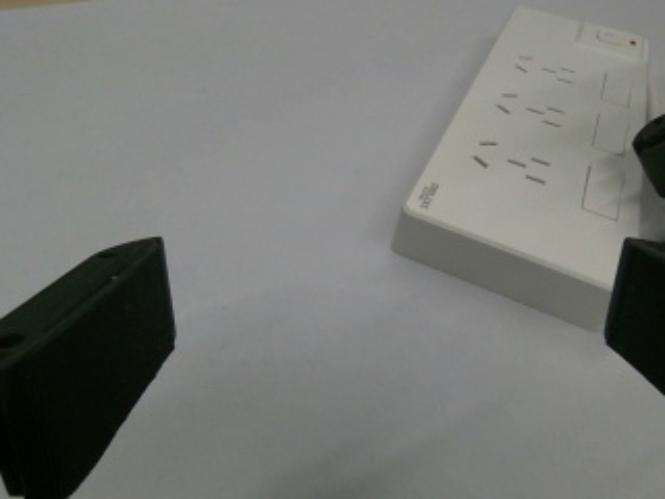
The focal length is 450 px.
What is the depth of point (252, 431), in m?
0.137
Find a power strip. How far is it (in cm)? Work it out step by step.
Pixel: (520, 217)
Opposite edges: (454, 119), (640, 193)
Apparent size = √((640 − 454)² + (193 − 119)²) = 200 px
Physical size ≈ 8.3 cm
Depth = focal length × physical size / apparent size = 450 × 8.3 / 200 = 18.7 cm
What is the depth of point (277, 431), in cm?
13.7
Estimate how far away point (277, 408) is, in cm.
14.2
